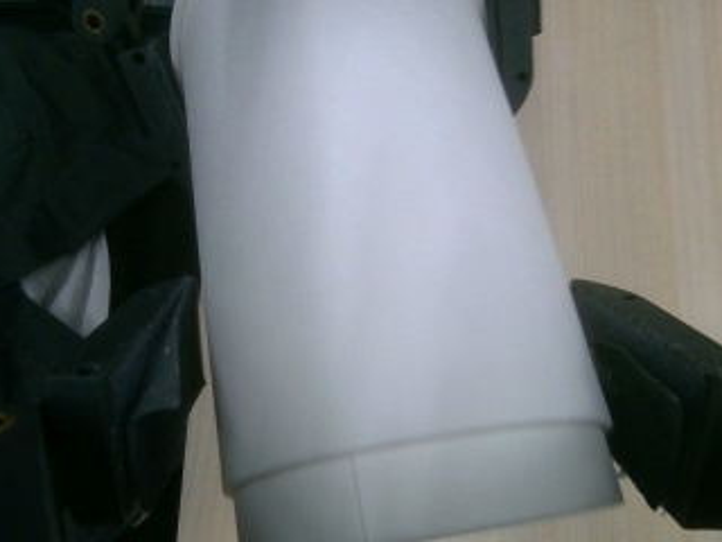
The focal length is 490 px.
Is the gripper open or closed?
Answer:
Open
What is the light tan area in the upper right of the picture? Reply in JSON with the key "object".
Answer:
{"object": "wood-grain surface"}
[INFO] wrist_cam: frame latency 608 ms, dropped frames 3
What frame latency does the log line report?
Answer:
608 ms
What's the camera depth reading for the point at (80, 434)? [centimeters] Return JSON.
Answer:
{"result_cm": 6}
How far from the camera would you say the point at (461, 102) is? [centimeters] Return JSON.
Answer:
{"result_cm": 8}
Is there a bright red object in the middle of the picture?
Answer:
No, there isn't.
